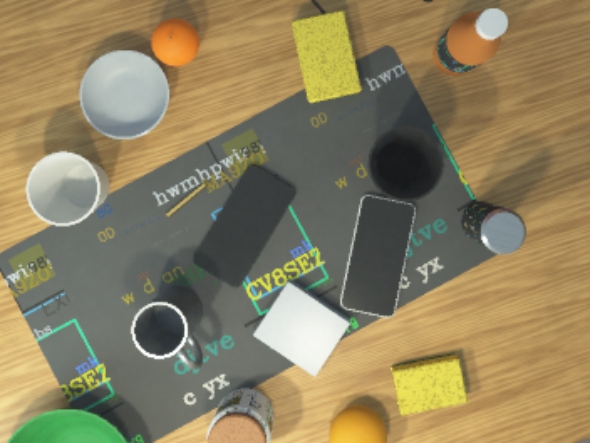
- the sponge seen at (326, 56) / point (66, 304) distance (millimeters): 478
- the sponge seen at (326, 56) depth value (millimeters): 921
- the can seen at (493, 227) distance to camera (millimeters): 826
- distance camera to the cup seen at (406, 163) (millimeters): 953
